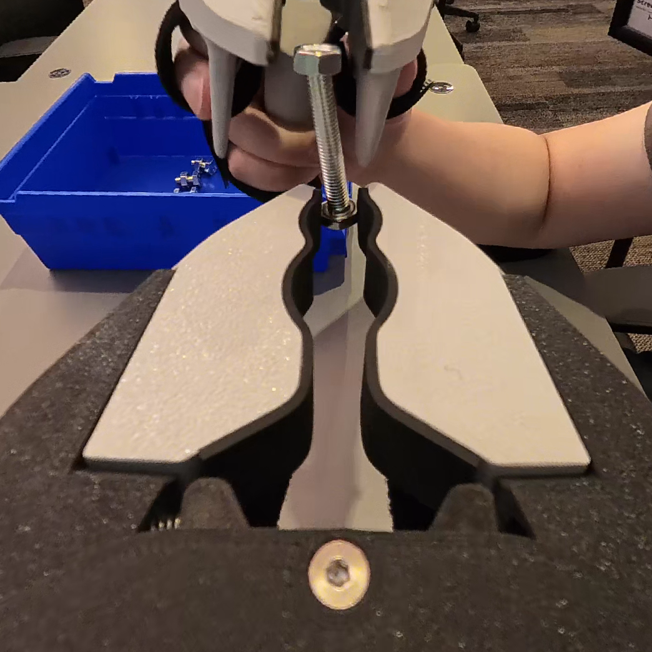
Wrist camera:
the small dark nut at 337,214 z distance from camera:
12.6 centimeters.
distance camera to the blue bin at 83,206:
39.7 centimeters.
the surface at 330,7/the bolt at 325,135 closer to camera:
The bolt at 325,135.
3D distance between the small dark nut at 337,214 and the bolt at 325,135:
2.2 centimeters.
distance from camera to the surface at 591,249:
139.8 centimeters.
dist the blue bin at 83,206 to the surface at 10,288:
13.2 centimeters.
